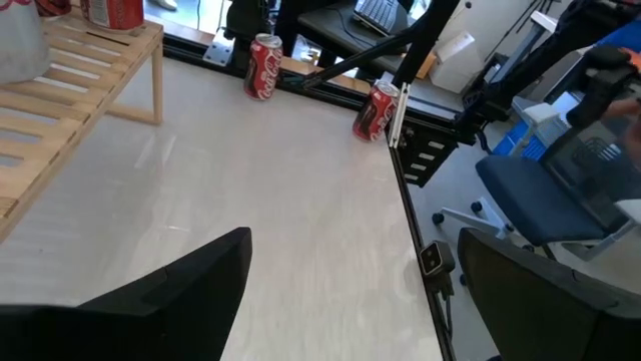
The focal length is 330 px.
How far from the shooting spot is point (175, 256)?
0.412 m

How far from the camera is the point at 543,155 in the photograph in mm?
1821

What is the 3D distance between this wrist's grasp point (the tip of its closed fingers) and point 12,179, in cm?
26.7

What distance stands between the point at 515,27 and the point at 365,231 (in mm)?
3693

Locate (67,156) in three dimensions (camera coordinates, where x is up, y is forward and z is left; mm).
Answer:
(22, 269, 215)

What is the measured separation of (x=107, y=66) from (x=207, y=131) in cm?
23.0

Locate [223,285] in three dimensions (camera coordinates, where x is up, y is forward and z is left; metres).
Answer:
(-0.026, 0.083, 0.026)

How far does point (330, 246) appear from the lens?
505 millimetres

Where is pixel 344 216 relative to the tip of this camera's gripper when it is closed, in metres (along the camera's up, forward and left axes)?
(-0.037, 0.448, -0.025)

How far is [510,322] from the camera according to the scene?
0.080m

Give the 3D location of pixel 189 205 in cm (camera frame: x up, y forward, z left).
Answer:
(-3.1, 46.9, 19.4)

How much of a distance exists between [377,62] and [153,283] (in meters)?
0.965

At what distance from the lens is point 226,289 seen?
85mm

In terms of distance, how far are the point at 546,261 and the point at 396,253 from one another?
1.569 ft

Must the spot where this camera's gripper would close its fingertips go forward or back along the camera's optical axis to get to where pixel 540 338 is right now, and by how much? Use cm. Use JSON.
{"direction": "back", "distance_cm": 3.9}

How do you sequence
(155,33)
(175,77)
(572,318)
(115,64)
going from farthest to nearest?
(175,77) → (155,33) → (115,64) → (572,318)

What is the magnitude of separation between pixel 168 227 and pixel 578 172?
2.000 meters

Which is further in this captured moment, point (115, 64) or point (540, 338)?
point (115, 64)

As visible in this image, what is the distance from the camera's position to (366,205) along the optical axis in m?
0.594

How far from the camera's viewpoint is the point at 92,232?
39.6cm

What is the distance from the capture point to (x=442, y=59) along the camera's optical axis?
327.4 cm

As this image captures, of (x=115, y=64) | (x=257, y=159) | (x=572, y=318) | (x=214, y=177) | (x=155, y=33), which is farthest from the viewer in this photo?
(x=257, y=159)

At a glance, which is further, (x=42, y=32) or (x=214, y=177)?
(x=214, y=177)

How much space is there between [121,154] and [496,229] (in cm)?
193.0

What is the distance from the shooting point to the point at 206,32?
2.604ft

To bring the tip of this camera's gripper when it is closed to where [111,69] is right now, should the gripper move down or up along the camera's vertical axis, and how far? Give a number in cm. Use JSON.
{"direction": "up", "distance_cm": 14.3}

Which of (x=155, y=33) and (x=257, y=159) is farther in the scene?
(x=257, y=159)
